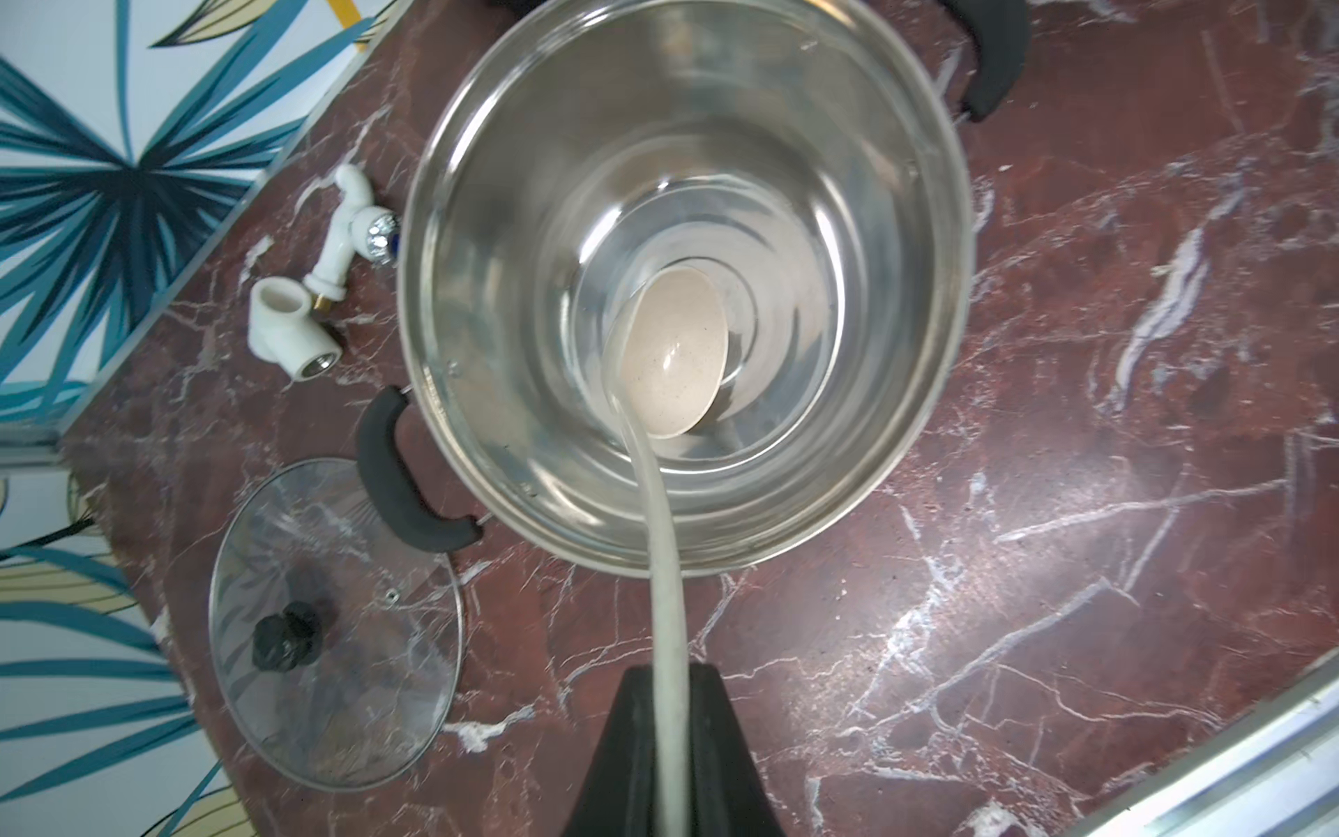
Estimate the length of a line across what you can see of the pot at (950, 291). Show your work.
Real size ~ 25.7 cm
Edge pixels: (397, 288), (970, 288)
Size in pixels = 970 - 397 = 573 px
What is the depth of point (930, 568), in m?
0.289
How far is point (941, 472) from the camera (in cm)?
29.0
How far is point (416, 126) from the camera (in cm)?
37.3
